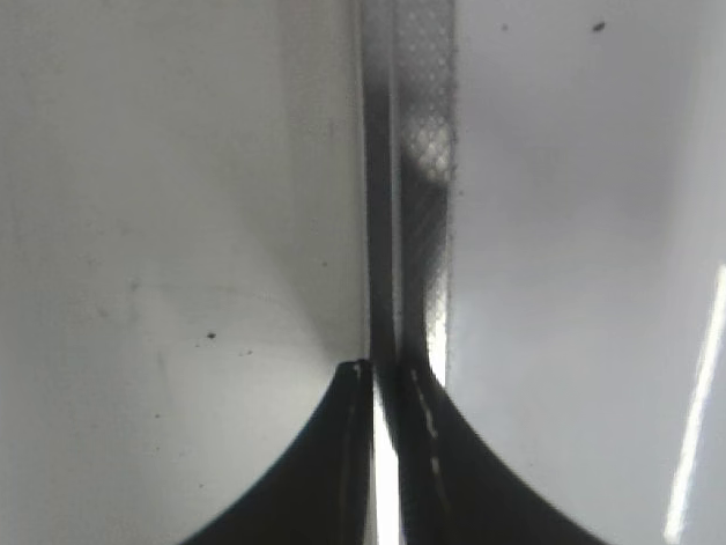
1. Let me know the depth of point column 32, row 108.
About 0.109 meters.
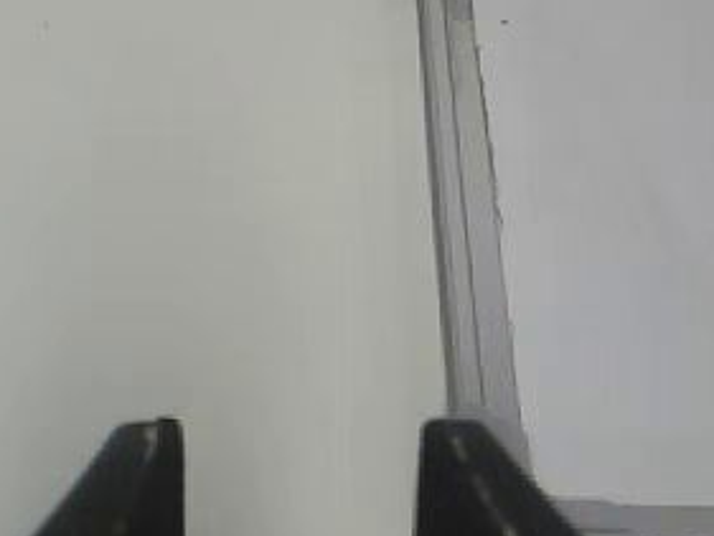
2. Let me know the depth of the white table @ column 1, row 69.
About 0.462 meters.
